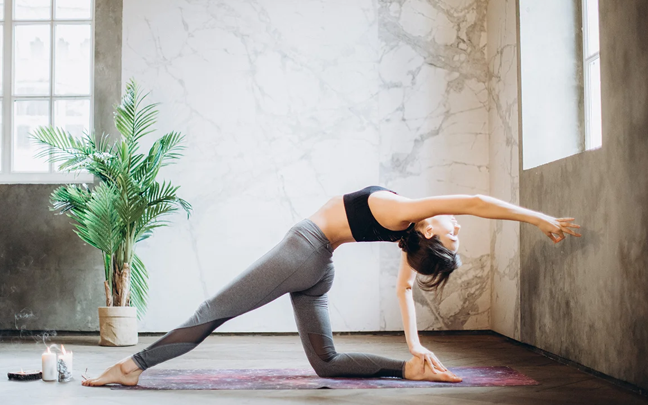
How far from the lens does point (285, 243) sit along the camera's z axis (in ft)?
7.78

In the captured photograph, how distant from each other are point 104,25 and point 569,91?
3124 mm

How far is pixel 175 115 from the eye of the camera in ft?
14.2

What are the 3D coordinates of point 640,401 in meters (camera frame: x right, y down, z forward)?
(1.09, 0.68, 2.13)

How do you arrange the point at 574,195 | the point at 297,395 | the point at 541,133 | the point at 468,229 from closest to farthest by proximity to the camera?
the point at 297,395, the point at 574,195, the point at 541,133, the point at 468,229

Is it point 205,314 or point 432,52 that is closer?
point 205,314

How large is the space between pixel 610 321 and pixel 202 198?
8.94 feet

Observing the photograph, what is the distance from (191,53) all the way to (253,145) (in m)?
0.78

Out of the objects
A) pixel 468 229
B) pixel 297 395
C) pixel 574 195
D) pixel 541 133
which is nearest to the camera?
pixel 297 395

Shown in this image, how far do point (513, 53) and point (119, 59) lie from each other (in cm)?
266

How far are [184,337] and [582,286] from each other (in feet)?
5.68

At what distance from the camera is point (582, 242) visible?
2.76 m

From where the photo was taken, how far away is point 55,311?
4.26 m

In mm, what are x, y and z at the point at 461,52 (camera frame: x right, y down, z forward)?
(959, -1047, 4353)

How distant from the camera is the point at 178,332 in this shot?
226 cm

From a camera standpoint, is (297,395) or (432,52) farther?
(432,52)

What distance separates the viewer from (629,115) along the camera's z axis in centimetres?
235

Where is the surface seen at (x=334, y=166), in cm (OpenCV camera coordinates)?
(7, -25, 431)

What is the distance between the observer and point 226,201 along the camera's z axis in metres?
4.30

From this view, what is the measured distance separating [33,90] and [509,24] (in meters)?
3.34

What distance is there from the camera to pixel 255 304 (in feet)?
7.56

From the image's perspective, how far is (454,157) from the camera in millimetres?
4303
